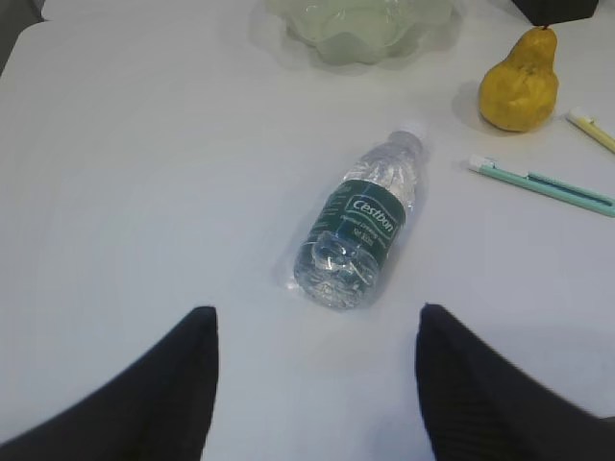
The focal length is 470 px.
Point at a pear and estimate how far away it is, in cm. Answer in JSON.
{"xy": [517, 96], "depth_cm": 42.2}
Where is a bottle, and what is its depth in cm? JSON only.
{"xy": [340, 259], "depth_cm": 32.5}
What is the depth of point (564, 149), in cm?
44.4
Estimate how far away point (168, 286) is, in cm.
38.5
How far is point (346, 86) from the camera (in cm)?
52.0
